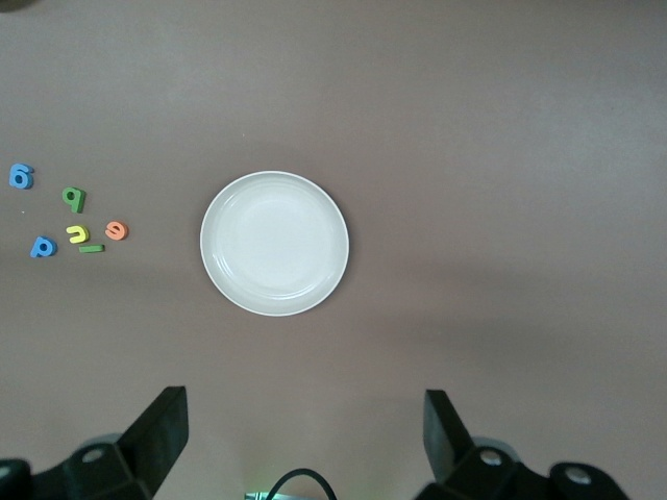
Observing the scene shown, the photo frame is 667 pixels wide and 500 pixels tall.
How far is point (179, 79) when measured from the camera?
51.5 centimetres

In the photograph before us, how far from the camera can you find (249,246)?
1.838 feet

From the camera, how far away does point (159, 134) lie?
531 millimetres

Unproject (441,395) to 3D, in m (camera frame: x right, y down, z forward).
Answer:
(0.036, 0.049, 0.138)

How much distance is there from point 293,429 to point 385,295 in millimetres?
263

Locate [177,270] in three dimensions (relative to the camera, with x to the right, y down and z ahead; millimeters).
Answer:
(-226, 27, 574)

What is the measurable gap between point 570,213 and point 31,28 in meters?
0.74

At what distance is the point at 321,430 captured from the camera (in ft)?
2.07

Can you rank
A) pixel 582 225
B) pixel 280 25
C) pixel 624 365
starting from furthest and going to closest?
pixel 624 365 > pixel 582 225 > pixel 280 25

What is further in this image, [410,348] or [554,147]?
[410,348]

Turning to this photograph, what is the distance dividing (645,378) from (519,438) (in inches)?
8.21

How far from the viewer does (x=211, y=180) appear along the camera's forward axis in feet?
1.79

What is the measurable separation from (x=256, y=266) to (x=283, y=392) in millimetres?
204

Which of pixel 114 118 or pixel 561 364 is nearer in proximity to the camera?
pixel 114 118

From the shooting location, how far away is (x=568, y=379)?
1.995 ft

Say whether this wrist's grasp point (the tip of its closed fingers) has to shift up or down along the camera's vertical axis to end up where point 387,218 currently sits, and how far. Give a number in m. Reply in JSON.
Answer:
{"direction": "up", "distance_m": 0.106}

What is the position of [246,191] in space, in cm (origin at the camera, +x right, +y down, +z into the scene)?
(-11.9, -8.1, 53.8)

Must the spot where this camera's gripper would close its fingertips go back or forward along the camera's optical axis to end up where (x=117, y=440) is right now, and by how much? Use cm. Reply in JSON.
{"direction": "back", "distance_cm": 5.1}

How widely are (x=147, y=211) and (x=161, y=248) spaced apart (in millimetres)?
54

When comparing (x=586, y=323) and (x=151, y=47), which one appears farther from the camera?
(x=586, y=323)

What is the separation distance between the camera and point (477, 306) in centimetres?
58.3

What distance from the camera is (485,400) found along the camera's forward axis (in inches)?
24.30

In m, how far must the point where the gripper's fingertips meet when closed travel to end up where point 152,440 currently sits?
0.06

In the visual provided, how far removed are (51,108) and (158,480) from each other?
0.57m

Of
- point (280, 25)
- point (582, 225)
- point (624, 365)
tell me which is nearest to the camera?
point (280, 25)

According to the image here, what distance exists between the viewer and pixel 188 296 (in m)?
0.58

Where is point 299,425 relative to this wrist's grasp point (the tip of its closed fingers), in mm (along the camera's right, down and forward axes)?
(-46, 213, 467)
